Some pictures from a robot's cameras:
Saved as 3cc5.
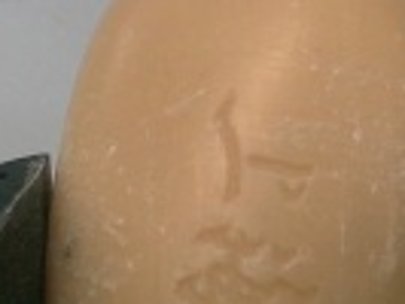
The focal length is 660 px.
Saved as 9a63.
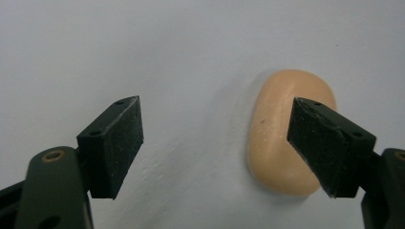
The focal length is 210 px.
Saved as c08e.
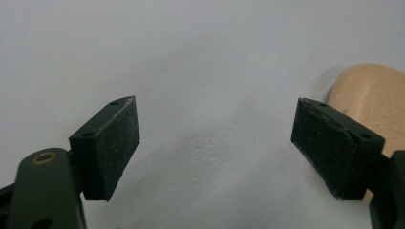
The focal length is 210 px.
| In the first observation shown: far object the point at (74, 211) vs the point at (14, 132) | The point at (14, 132) |
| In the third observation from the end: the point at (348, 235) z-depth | 81 millimeters |
